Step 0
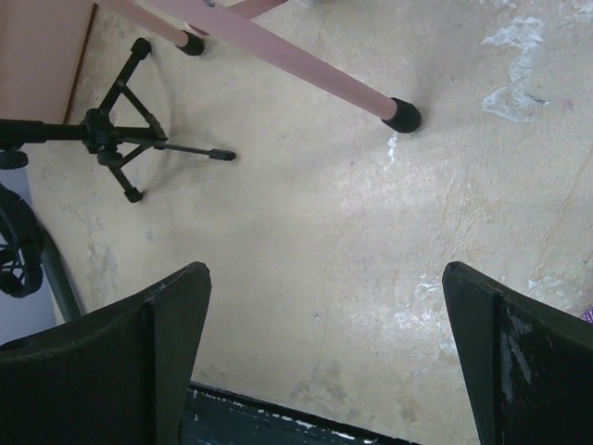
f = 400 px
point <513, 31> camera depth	226 millimetres
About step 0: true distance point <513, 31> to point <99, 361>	260 millimetres
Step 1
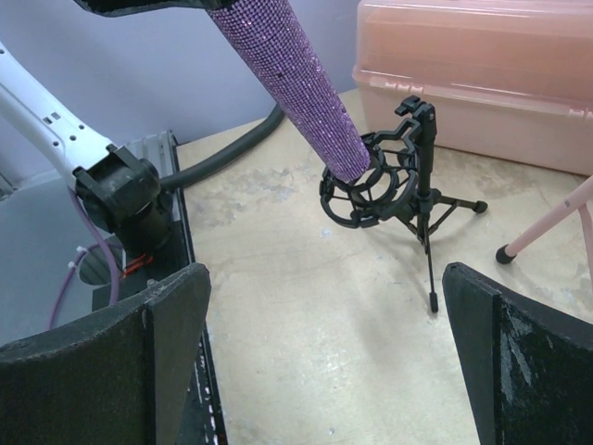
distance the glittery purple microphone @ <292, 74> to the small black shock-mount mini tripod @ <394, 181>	140 millimetres
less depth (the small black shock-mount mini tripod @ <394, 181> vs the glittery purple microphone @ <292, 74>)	the glittery purple microphone
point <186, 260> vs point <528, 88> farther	point <186, 260>
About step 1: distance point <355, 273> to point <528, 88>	315 millimetres
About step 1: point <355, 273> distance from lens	496 millimetres
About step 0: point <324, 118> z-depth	318 millimetres
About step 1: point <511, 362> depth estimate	90 millimetres
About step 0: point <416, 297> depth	289 millimetres
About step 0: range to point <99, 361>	82 millimetres
